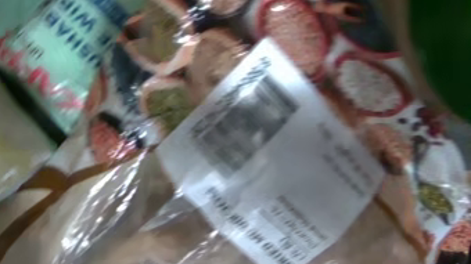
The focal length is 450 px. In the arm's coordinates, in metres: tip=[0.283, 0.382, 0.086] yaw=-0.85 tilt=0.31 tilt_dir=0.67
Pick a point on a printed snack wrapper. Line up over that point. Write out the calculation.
Printed snack wrapper: pixel (290, 201)
Going straight down, the gripper lands at: (202, 218)
Gap right in the picture ≈ 0.022 m
Gap up in the picture ≈ 0.005 m
Picture right, in the arm's axes = (cos(yaw), sin(yaw)) = (cos(-0.85), sin(-0.85)) = (0.660, -0.751)
Picture up, in the arm's axes = (-sin(yaw), cos(yaw)) = (0.751, 0.660)
Move = gap right × picture right + gap up × picture up = 0.022 × (0.660, -0.751) + 0.005 × (0.751, 0.660) = (0.018, -0.013) m
New position = tip + move = (0.283, 0.382) + (0.018, -0.013) = (0.301, 0.369) m
Distance to move = √(0.018² + (-0.013)²) = 0.022 m
Lined up before moving (within 0.02 m)? 0.022 ≥ 0.02, so no
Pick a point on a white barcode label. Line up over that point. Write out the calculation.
White barcode label: pixel (274, 169)
Going straight down, the gripper lands at: (202, 218)
Gap right in the picture ≈ 0.017 m
Gap up in the picture ≈ 0.013 m
Picture right, in the arm's axes = (cos(yaw), sin(yaw)) = (cos(-0.85), sin(-0.85)) = (0.660, -0.751)
Picture up, in the arm's axes = (-sin(yaw), cos(yaw)) = (0.751, 0.660)
Move = gap right × picture right + gap up × picture up = 0.017 × (0.660, -0.751) + 0.013 × (0.751, 0.660) = (0.021, -0.004) m
New position = tip + move = (0.283, 0.382) + (0.021, -0.004) = (0.304, 0.378) m
Distance to move = √(0.021² + (-0.004)²) = 0.021 m
Lined up before moving (within 0.02 m)? 0.021 ≥ 0.02, so no
